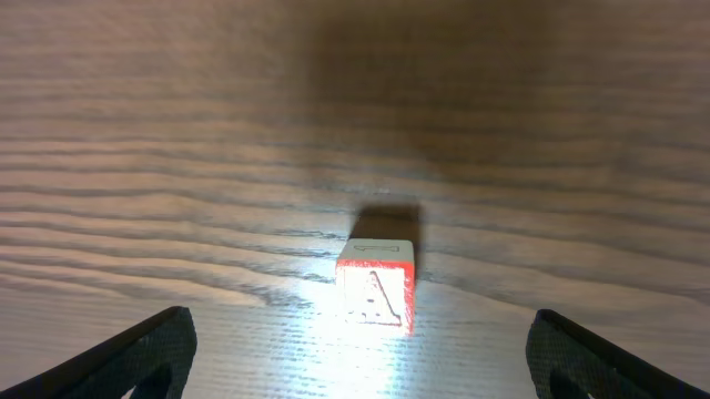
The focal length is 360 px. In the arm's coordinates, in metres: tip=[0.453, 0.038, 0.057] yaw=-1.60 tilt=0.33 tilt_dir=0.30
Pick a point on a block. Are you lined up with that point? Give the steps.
Block: at (375, 261)
Going straight down, the gripper lands at: (366, 277)
Error right in the image ≈ 0.003 m
Error up in the image ≈ 0.005 m
Image right, in the arm's axes = (cos(yaw), sin(yaw)) = (cos(-1.60), sin(-1.60)) = (-0.029, -1.000)
Image up, in the arm's axes = (-sin(yaw), cos(yaw)) = (1.000, -0.029)
Move = error right * image right + error up * image up = 0.003 * (-0.029, -1.000) + 0.005 * (1.000, -0.029) = (0.005, -0.003) m
Target = tip + move = (0.453, 0.038) + (0.005, -0.003) = (0.458, 0.035) m
Distance to move = sqrt(0.005^2 + (-0.003)^2) = 0.006 m
Lined up (within 0.02 m)? 0.006 < 0.02, so yes
